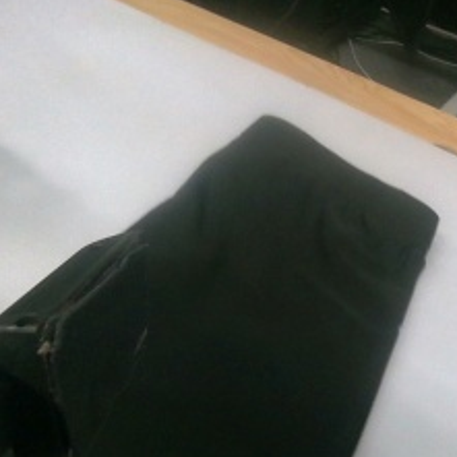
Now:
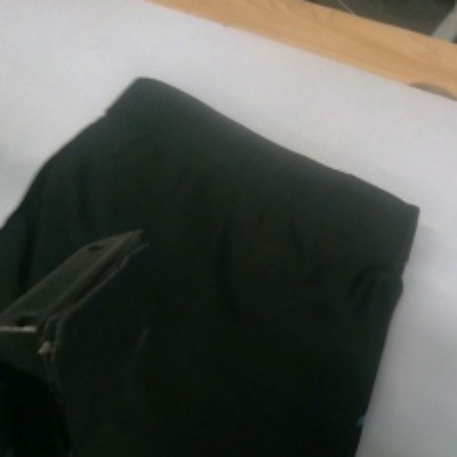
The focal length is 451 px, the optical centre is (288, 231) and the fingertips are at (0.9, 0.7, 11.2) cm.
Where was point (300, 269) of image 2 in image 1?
[367, 241]
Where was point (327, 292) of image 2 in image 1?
[384, 257]
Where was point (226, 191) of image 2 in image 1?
[322, 191]
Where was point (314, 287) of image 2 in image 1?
[376, 253]
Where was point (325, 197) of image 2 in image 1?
[384, 197]
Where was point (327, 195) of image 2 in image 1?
[385, 196]
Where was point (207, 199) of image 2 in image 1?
[310, 195]
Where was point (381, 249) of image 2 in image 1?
[416, 233]
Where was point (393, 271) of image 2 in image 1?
[421, 249]
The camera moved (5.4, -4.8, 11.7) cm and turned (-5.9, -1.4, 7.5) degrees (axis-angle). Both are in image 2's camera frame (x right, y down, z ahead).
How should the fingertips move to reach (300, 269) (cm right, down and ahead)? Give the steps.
Match in image 1: (367, 241)
Lens distortion: small
Without the rotation = (367, 241) rotated by (5.9, 1.4, -7.5) degrees = (376, 183)
Shift in y = 183 - 269 = -86 px
Pixels from centre = 183 - 231 = -48 px
Depth = (focal length * move down - pixels from centre * move ahead) / shift = (451 * (-4.8) - (-48) * 11.7) / (-86) = (-2164.8 - (-561.6)) / (-86) = -1603.2 / (-86) = 18.6 cm
Right of the camera = (x - centre x) * depth / focal length = (300 - 288) * 18.6 / 451 = 0.5 cm
Down from the camera = (y - centre y) * depth / focal length = (269 - 231) * 18.6 / 451 = 1.6 cm
From the fingertips = (right, down, depth) - fingertips = (0.5, 1.6, 18.6) - (0.9, 0.7, 11.2) = (-0.4, 0.9, 7.4) cm
Is that point where the fingertips would close? no
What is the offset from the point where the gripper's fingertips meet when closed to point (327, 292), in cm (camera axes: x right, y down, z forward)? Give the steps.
Match in image 1: (384, 257)
Lens distortion: small
Without the rotation = (384, 257) rotated by (5.9, 1.4, -7.5) degrees = (395, 197)
Shift in y = 197 - 292 = -95 px
Pixels from centre = 197 - 231 = -34 px
Depth = (focal length * move down - pixels from centre * move ahead) / shift = (451 * (-4.8) - (-34) * 11.7) / (-95) = (-2164.8 - (-397.8)) / (-95) = -1767 / (-95) = 18.6 cm
Right of the camera = (x - centre x) * depth / focal length = (327 - 288) * 18.6 / 451 = 1.6 cm
Down from the camera = (y - centre y) * depth / focal length = (292 - 231) * 18.6 / 451 = 2.5 cm
From the fingertips = (right, down, depth) - fingertips = (1.6, 2.5, 18.6) - (0.9, 0.7, 11.2) = (0.7, 1.8, 7.4) cm
Is that point where the fingertips would close? no
